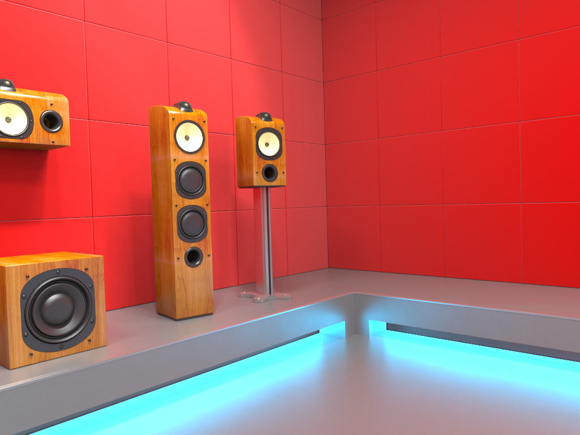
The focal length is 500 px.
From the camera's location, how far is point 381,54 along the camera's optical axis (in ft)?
12.1

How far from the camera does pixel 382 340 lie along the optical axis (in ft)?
9.32

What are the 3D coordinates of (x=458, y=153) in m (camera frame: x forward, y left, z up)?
(3.35, -1.12, 0.43)

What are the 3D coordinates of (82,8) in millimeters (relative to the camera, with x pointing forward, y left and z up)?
(2552, 1055, 1063)

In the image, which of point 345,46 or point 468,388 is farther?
point 345,46

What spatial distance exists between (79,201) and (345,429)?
169cm

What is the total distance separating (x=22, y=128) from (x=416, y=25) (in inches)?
103

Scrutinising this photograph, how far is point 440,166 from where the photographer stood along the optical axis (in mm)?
3432

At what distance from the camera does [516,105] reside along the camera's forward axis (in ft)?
10.1

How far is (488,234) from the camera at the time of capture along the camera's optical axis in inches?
128

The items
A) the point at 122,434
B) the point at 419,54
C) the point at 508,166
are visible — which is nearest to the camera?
the point at 122,434

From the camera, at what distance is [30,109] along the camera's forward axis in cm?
215

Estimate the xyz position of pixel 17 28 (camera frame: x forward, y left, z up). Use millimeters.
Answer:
(2320, 1257, 872)

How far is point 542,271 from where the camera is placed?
120 inches

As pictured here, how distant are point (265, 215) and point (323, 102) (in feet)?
5.22

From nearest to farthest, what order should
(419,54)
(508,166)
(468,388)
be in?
(468,388) → (508,166) → (419,54)

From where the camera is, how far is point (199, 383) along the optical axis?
88.3 inches

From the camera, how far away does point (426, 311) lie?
2682 mm

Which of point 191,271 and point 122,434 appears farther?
point 191,271

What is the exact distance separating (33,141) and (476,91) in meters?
2.60

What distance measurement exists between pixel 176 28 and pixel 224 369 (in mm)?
1975

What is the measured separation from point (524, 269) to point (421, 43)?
5.47 feet

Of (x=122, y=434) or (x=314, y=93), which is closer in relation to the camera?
(x=122, y=434)
